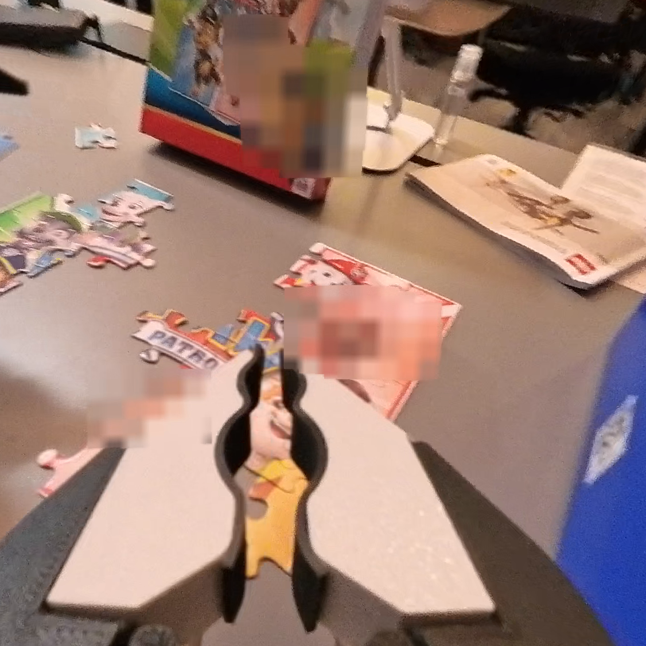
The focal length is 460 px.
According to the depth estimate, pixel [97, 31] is 0.63m from the camera.
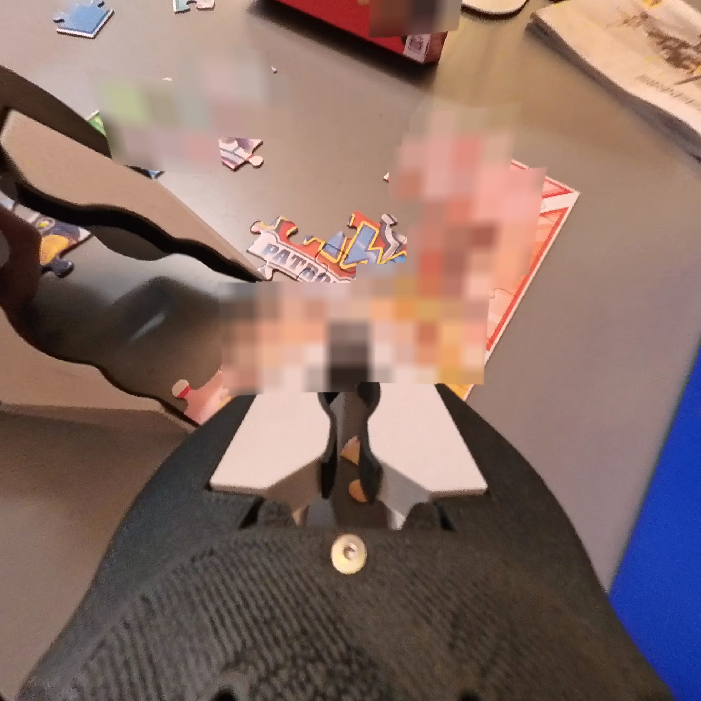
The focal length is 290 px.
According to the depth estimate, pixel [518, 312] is 0.17m from the camera.
